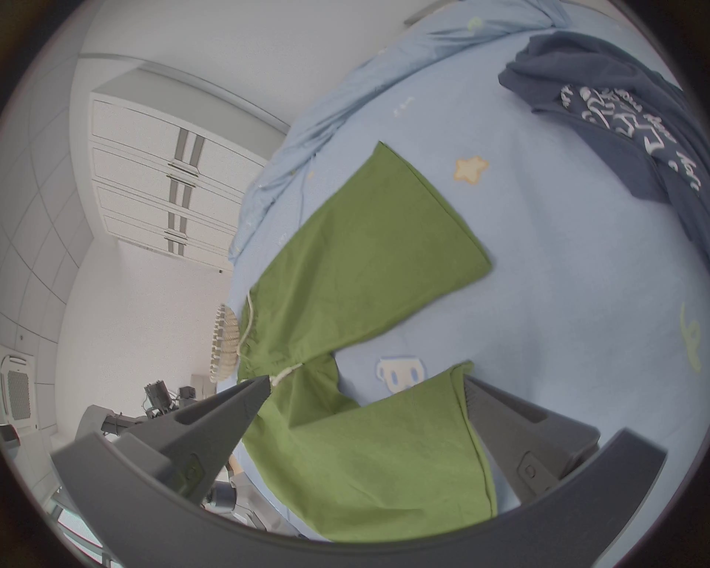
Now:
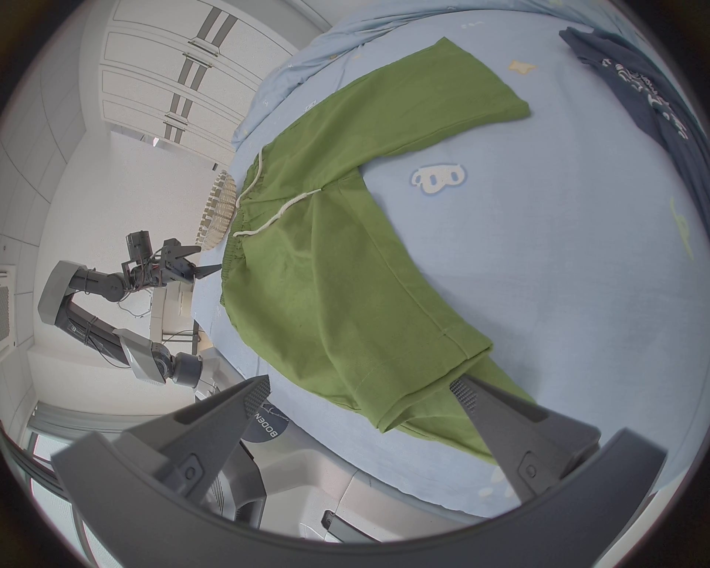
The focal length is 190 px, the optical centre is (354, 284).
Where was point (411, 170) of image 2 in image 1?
[375, 359]
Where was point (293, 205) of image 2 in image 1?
[281, 381]
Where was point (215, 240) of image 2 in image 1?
[226, 373]
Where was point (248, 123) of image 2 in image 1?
[238, 242]
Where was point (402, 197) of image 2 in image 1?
[371, 391]
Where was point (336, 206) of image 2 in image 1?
[317, 394]
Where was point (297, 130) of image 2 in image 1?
[275, 274]
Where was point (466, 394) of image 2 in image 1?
on the gripper
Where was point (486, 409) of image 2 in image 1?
on the gripper
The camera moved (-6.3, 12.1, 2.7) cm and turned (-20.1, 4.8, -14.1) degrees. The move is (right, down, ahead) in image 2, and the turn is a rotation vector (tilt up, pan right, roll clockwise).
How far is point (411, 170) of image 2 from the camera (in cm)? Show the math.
Same point in image 1: (375, 359)
Lens distortion: too large to triangulate
Depth by eye ≈ 16.6 cm
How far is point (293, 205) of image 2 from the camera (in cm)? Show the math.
Same point in image 1: (281, 381)
Lens distortion: too large to triangulate
Depth by eye ≈ 24.0 cm
